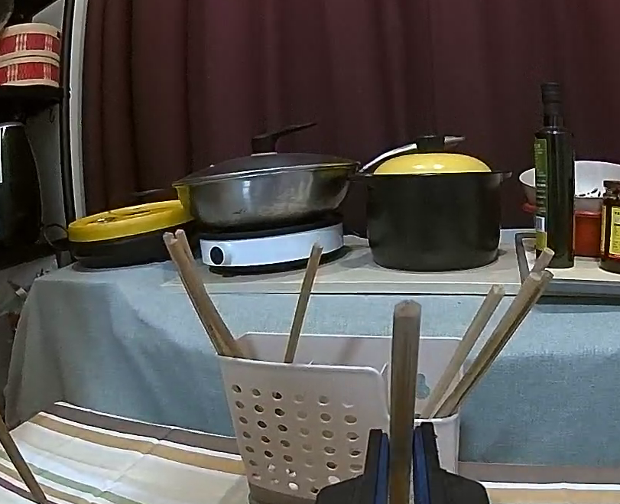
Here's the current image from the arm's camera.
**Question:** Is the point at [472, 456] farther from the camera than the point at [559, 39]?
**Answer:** no

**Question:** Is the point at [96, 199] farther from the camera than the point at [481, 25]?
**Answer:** yes

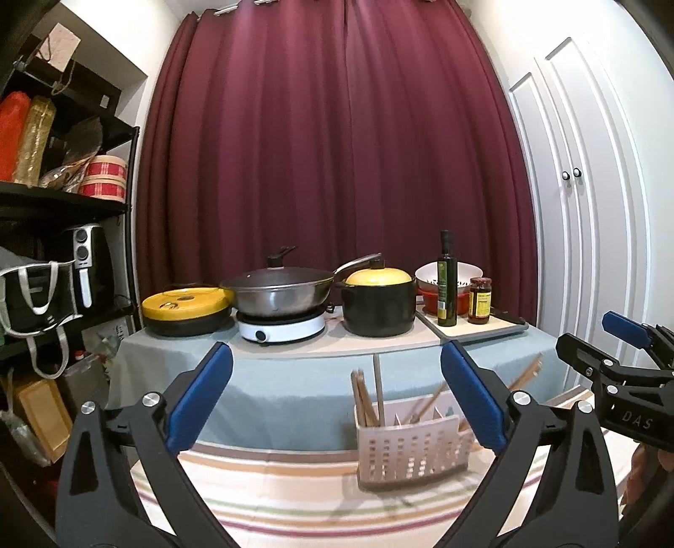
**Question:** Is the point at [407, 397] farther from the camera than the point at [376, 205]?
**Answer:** no

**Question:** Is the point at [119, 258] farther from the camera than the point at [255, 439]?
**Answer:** yes

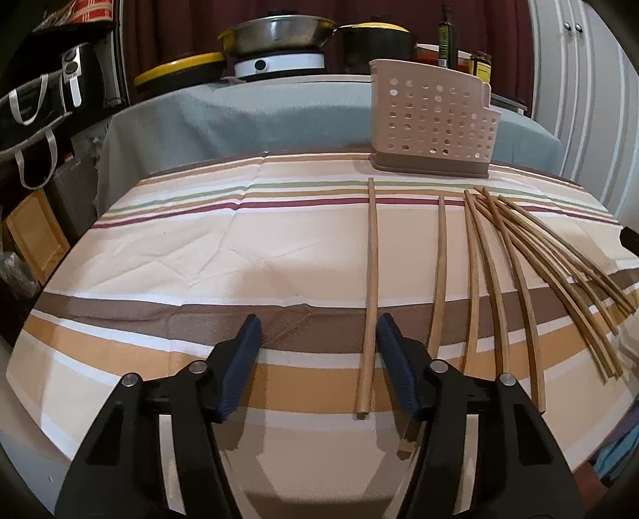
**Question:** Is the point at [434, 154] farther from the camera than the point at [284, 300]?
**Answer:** yes

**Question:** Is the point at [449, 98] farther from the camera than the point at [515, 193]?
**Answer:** no

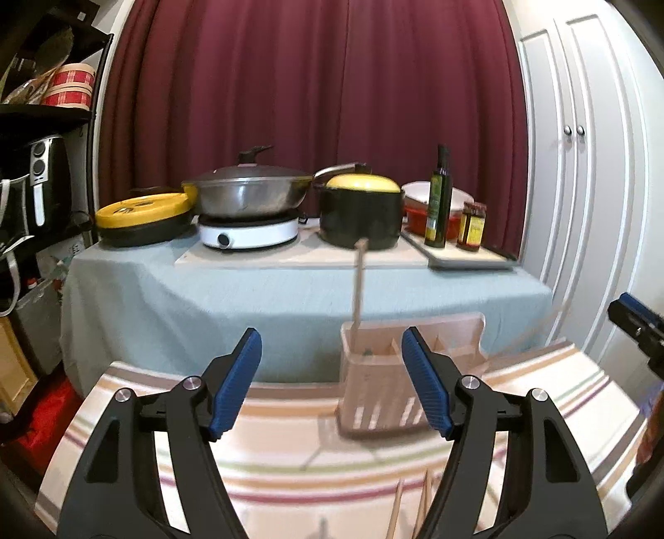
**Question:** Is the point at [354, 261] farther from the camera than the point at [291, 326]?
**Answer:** yes

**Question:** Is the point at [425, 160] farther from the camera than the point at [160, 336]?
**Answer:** yes

